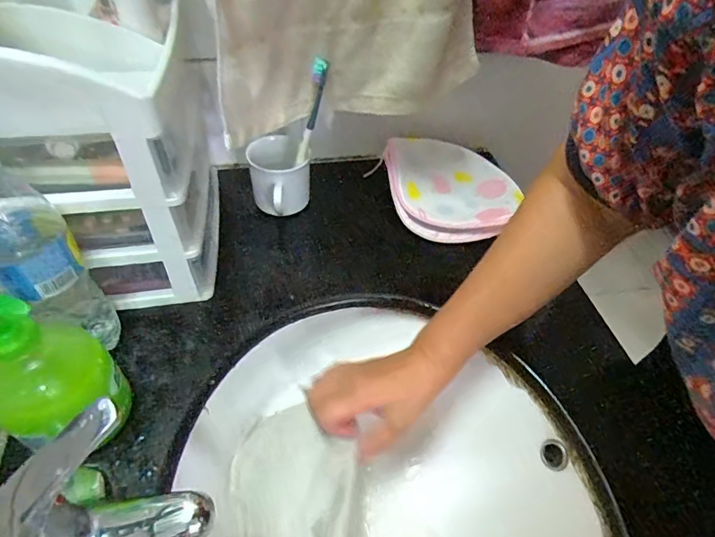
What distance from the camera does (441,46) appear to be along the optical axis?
1.424 ft

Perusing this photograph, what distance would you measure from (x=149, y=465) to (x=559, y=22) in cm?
55.0

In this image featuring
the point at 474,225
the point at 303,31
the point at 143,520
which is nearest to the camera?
the point at 143,520

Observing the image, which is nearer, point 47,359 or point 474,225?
point 47,359

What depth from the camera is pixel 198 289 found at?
0.477 meters

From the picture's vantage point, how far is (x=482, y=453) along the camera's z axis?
1.648 feet

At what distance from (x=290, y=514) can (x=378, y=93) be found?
434mm

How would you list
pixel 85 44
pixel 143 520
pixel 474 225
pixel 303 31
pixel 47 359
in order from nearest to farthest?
pixel 143 520
pixel 47 359
pixel 85 44
pixel 303 31
pixel 474 225

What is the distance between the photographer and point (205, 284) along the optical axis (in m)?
0.480

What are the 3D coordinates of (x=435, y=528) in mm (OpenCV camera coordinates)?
(80, 269, 469)

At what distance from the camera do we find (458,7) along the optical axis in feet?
1.341

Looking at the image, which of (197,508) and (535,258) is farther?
(535,258)

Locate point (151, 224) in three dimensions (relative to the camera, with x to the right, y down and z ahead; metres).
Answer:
(-0.185, -0.040, 0.406)

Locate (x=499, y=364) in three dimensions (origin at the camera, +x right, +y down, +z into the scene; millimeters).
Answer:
(152, 102, 484)

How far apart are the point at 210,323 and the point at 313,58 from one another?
0.296 m

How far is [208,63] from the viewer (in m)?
0.569

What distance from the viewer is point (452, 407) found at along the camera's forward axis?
528 millimetres

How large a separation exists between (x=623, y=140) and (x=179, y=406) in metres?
0.418

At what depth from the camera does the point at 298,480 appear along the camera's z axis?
44.5cm

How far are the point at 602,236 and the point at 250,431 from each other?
41.6 cm

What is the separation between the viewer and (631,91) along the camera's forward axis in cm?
28.5

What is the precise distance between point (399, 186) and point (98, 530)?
46.2 cm

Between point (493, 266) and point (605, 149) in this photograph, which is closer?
point (605, 149)
